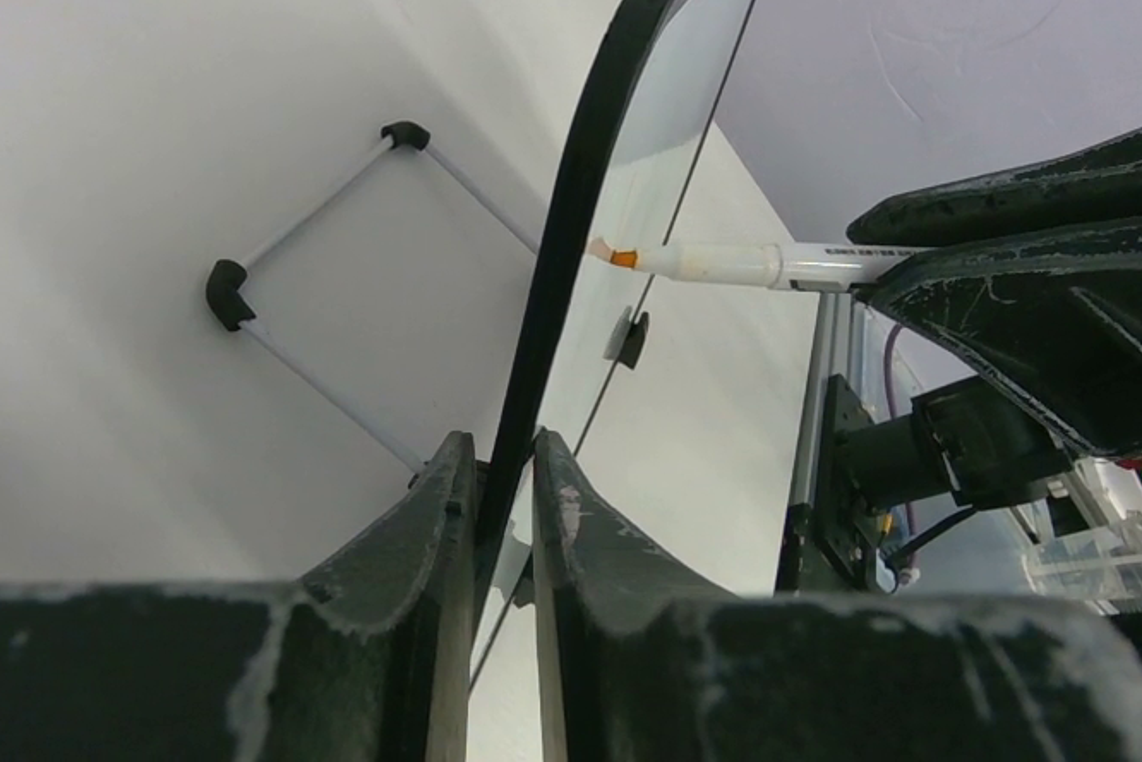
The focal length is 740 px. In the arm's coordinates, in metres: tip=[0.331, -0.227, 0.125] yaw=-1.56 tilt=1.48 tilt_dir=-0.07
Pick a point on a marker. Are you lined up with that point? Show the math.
Marker: pixel (822, 268)
Going straight down, the gripper lands at: (250, 574)
Gap right in the image ≈ 0.035 m
Gap up in the image ≈ 0.029 m
Image right, in the arm's axes = (cos(yaw), sin(yaw)) = (cos(-1.56), sin(-1.56)) = (0.011, -1.000)
Image up, in the arm's axes = (-sin(yaw), cos(yaw)) = (1.000, 0.011)
Move = gap right × image right + gap up × image up = 0.035 × (0.011, -1.000) + 0.029 × (1.000, 0.011) = (0.029, -0.035) m
Goal = tip + move = (0.331, -0.227) + (0.029, -0.035) = (0.360, -0.262) m
Length of the move = √(0.029² + (-0.035)²) = 0.045 m
Lined up (within 0.02 m)? 0.045 ≥ 0.02, so no
